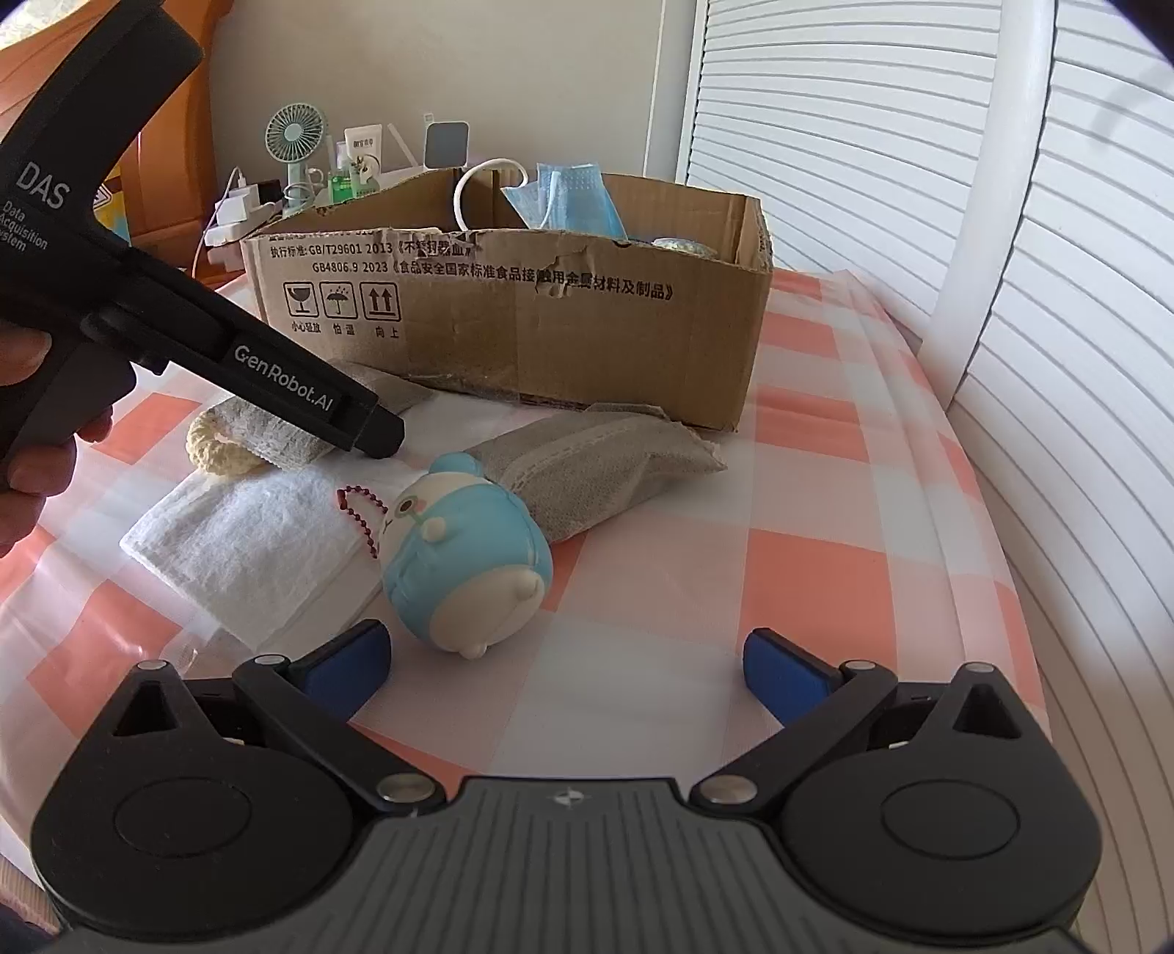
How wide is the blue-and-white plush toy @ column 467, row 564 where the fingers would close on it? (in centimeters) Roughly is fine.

5 centimeters

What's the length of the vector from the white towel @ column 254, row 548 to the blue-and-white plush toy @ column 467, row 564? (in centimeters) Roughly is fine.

9 centimeters

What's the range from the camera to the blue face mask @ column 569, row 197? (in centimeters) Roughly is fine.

20 centimeters

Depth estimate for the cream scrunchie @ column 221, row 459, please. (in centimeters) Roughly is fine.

19 centimeters

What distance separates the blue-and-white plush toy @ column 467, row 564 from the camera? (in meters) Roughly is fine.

0.13 meters

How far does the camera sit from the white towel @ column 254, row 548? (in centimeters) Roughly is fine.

17 centimeters

